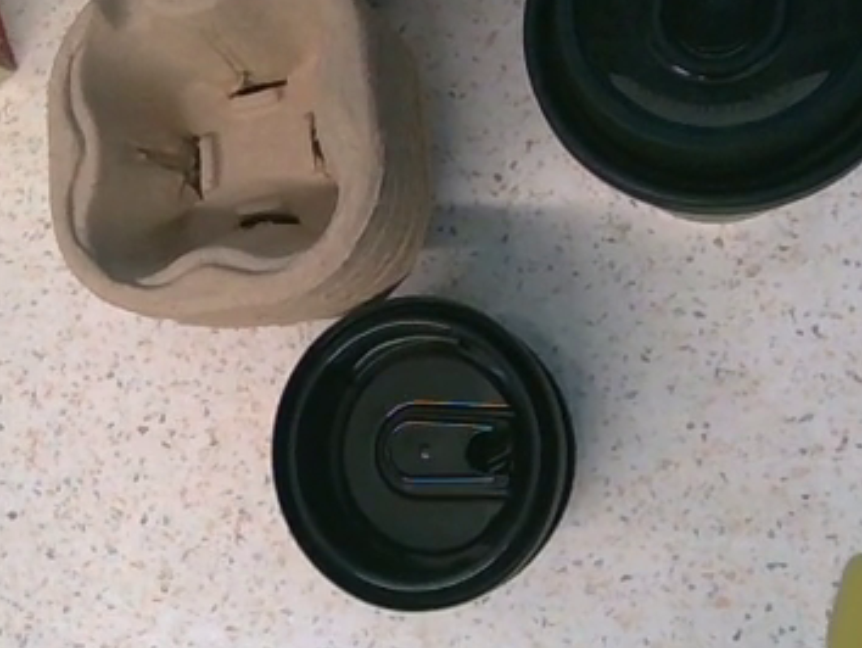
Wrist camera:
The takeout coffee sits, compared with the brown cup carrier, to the right in the photo.
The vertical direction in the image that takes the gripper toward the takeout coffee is up.
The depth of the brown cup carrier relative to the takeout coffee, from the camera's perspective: farther.
